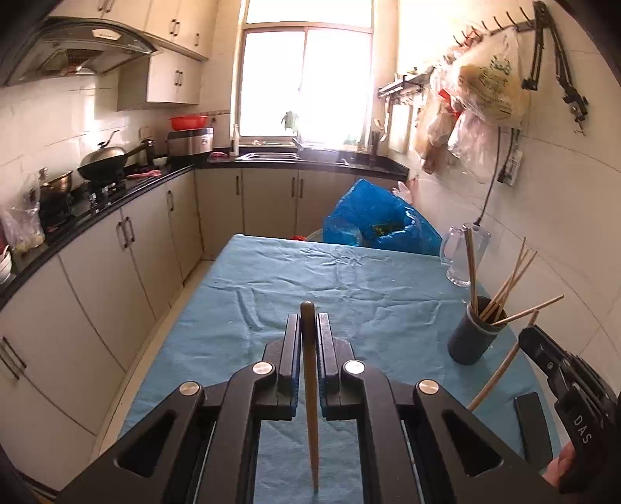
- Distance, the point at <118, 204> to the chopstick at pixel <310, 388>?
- I'd say 1.091 meters.
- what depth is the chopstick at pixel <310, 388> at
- Somewhere near 0.117 meters.
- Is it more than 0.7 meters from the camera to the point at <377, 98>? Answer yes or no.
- yes
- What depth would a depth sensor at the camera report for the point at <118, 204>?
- Roughly 0.768 meters from the viewpoint.
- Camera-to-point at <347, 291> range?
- I'd say 0.490 meters.
